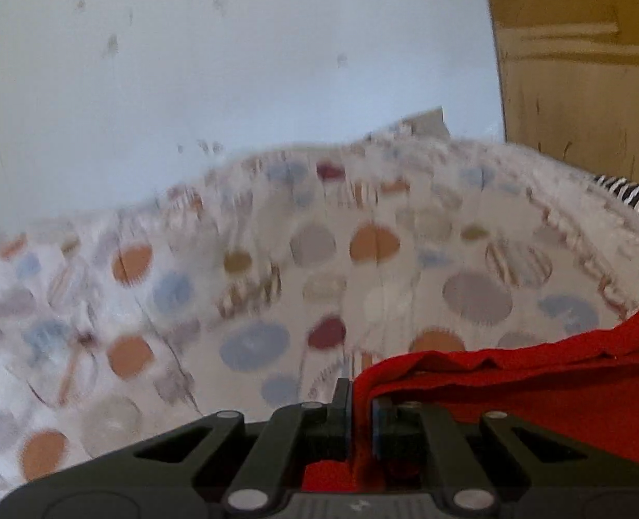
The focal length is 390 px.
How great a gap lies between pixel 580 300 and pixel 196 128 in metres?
1.224

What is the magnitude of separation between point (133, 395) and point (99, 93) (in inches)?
47.96

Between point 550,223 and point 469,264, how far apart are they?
0.159m

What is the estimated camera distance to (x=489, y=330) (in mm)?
306

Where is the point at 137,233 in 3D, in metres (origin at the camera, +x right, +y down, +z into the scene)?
(-0.243, -0.038, 0.473)

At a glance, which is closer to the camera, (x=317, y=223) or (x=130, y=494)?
(x=130, y=494)

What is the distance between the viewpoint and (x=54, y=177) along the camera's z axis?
1.169m

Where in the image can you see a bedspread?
[304,272]

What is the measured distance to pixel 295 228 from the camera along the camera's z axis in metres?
0.470

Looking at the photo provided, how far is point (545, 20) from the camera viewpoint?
88.0cm

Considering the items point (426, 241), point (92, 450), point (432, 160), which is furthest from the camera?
point (432, 160)

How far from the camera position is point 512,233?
1.409ft

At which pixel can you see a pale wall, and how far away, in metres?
[200,39], 1.098 metres

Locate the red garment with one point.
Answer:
[589,402]

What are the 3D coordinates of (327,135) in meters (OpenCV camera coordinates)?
(0.021, -0.430, 1.284)

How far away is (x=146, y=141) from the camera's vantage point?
1.198 meters

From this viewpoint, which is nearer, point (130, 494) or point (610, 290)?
point (130, 494)

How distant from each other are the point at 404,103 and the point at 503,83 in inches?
16.12

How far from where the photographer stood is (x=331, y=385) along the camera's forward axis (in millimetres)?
289

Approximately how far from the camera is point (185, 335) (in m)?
0.381
